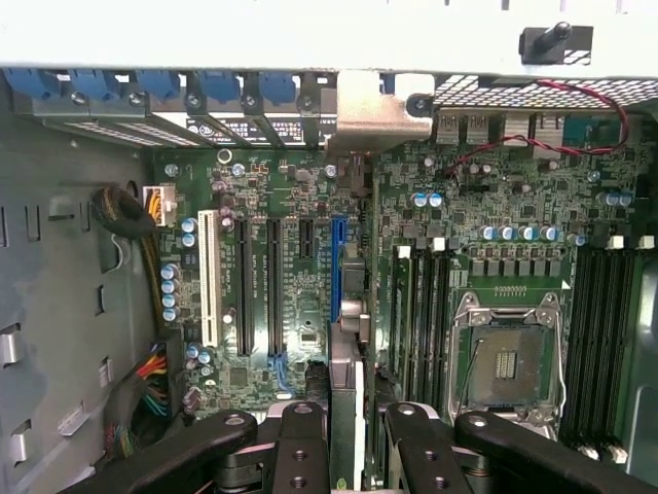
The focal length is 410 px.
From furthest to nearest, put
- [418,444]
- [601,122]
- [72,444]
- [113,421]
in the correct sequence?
[601,122], [113,421], [72,444], [418,444]

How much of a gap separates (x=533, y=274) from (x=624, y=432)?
136 mm

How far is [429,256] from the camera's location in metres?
0.260

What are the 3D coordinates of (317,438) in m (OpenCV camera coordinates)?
(-0.002, 0.042, 0.091)

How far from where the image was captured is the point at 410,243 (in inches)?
10.34

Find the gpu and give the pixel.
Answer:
[348,340]

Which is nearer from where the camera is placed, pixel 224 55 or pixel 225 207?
pixel 224 55

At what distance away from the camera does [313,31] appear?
102 millimetres

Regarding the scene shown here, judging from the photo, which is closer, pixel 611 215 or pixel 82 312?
pixel 82 312

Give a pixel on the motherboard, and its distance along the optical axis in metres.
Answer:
(299, 289), 0.264 metres

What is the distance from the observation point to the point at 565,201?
0.860ft

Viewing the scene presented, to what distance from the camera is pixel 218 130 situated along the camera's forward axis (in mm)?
185

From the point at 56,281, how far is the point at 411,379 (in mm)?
214

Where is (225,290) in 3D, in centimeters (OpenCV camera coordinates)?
(-6.6, 2.5, 26.2)

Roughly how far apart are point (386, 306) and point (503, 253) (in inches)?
3.31

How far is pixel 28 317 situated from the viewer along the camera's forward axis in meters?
0.153

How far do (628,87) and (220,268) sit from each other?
22.7cm

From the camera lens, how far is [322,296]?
265 mm

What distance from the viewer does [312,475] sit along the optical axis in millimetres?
76
